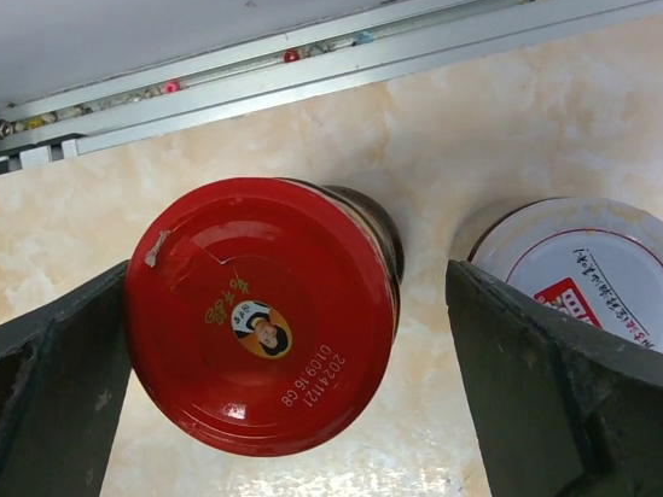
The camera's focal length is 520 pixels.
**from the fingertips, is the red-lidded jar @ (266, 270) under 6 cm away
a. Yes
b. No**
a.

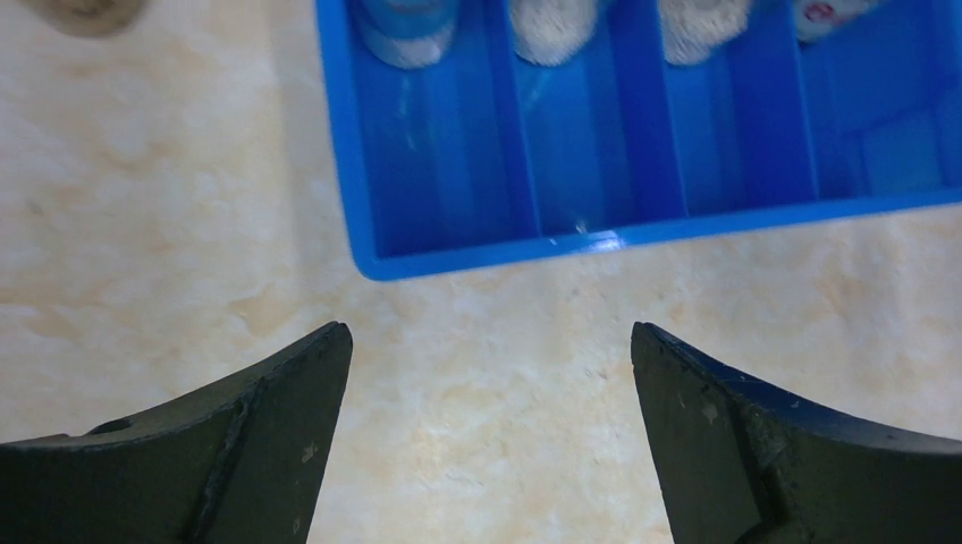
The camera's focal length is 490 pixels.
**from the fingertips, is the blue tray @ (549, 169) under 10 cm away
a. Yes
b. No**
b.

